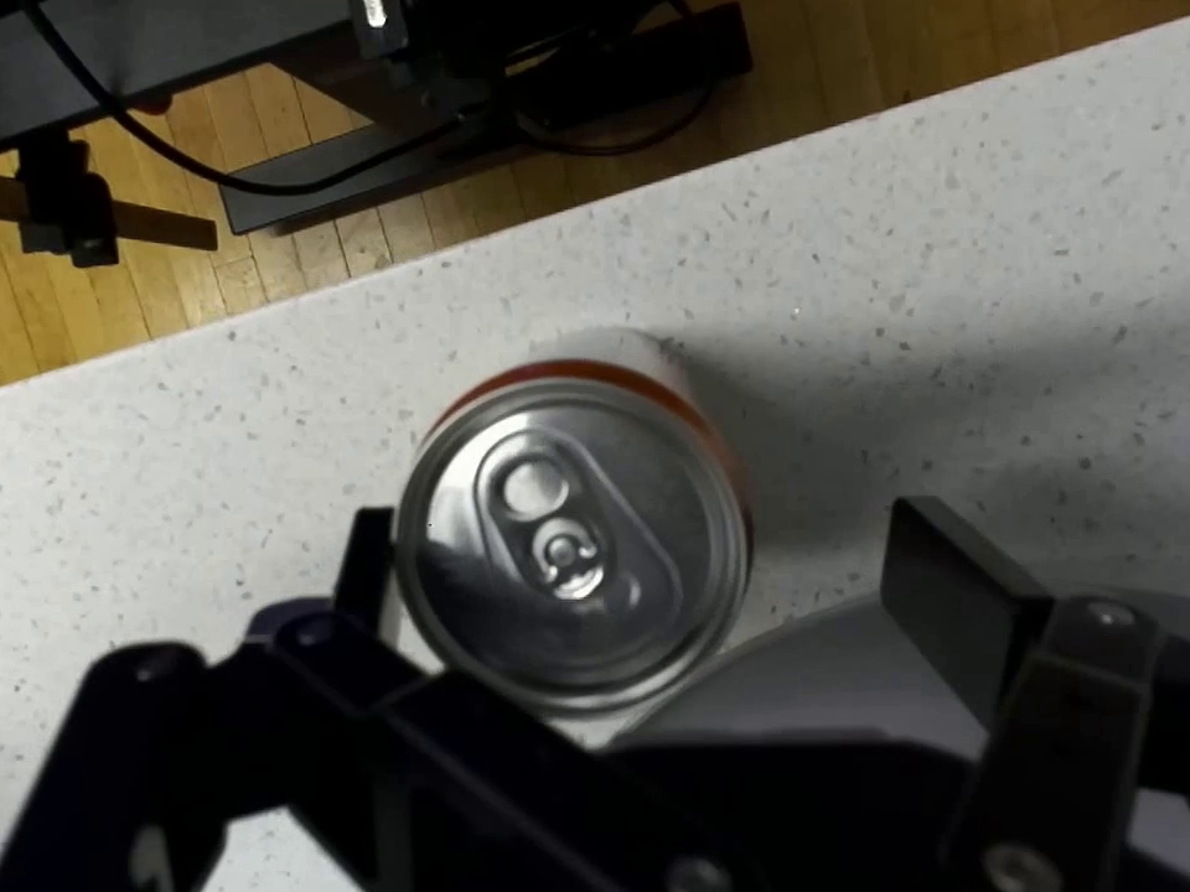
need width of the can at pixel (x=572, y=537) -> 5.6 cm
